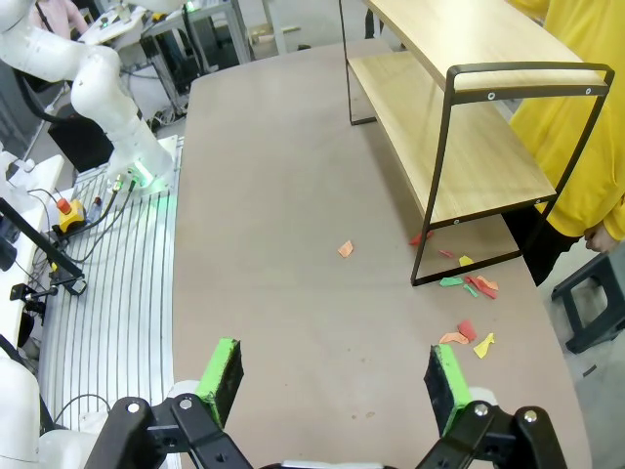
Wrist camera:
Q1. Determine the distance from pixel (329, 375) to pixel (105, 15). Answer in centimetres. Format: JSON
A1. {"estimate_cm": 322.1}

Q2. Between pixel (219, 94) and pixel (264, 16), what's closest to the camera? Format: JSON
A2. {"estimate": "pixel (219, 94)"}

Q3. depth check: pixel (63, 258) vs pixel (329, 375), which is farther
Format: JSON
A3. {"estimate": "pixel (63, 258)"}

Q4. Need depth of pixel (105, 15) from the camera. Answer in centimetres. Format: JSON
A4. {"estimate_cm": 217.0}

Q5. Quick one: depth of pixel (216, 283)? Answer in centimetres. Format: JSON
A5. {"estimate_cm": 57.9}

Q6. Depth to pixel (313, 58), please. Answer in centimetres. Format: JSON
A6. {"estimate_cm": 92.7}

